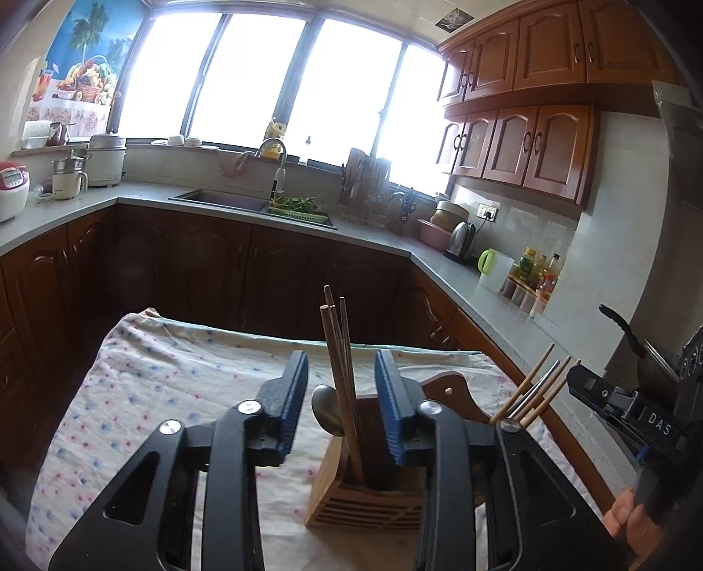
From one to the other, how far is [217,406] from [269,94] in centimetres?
187.6

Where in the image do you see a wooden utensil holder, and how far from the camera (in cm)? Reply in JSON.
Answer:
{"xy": [365, 496], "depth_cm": 14.9}

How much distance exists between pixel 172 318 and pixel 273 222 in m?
0.726

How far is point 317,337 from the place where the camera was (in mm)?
1366

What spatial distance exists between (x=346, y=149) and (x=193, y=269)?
1238mm

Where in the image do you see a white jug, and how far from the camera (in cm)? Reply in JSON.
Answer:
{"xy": [494, 272], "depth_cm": 99.9}

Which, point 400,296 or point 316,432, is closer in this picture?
point 316,432

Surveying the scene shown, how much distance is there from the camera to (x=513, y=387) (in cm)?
48.3

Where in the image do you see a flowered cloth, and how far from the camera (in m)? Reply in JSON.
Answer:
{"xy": [167, 382], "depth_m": 0.299}

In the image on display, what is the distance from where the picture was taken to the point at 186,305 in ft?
3.880

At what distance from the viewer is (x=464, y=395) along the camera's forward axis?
0.188 metres

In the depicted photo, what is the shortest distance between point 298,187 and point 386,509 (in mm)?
1600

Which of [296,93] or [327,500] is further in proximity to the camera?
[296,93]

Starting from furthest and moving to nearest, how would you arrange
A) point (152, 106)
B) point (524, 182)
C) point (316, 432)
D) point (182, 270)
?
point (152, 106)
point (182, 270)
point (524, 182)
point (316, 432)

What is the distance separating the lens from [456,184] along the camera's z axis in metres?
1.848

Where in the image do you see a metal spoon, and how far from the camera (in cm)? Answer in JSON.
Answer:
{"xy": [327, 413], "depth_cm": 15.4}

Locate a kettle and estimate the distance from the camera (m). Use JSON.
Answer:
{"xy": [459, 237], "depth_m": 1.326}

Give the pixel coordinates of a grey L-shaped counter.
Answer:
(444, 264)

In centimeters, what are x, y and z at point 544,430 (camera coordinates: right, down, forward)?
(41.0, 28.4, 36.6)

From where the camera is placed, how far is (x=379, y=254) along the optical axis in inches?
47.82

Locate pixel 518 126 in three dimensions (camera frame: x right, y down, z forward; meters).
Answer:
(0.829, -0.745, 0.875)

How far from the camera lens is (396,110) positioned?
5.242 feet

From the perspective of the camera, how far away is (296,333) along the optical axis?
4.402 feet
